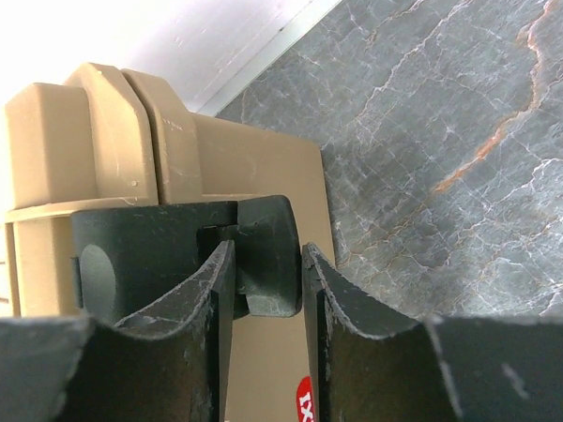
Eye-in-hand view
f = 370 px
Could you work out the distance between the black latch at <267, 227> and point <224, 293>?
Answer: Estimated: 6.1 centimetres.
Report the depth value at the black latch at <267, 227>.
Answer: Maybe 15.5 centimetres.
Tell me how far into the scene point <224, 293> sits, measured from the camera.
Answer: Maybe 9.6 centimetres.
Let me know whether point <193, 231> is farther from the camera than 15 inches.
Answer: Nope
